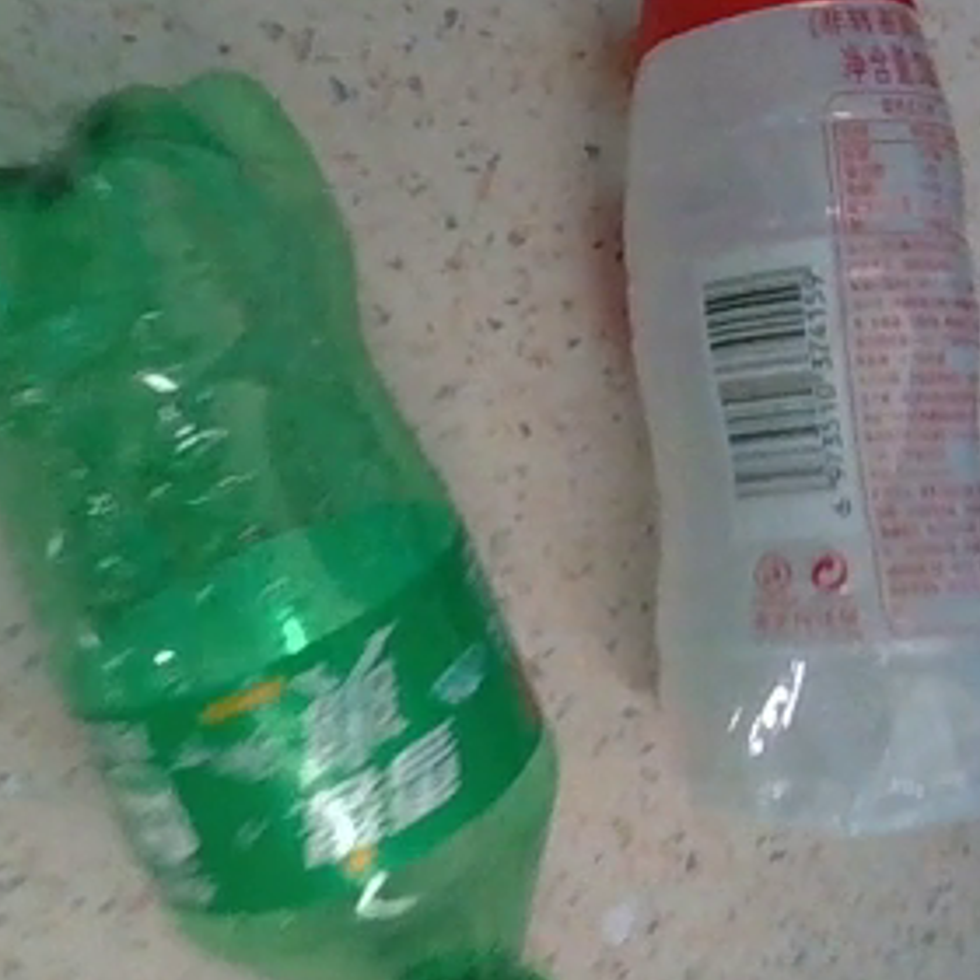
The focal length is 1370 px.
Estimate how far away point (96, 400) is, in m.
0.16
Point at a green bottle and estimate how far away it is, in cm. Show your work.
Position in the image: (271, 663)
Opposite edges: (91, 739), (472, 562)
Size in the image = √((472 − 91)² + (739 − 562)²) = 420 px
Real size ≈ 5.4 cm
Distance from the camera = focal length × real size ÷ size in the image = 1370 × 5.4 ÷ 420 = 17.6 cm
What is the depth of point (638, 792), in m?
0.26
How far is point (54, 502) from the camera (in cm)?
16.9
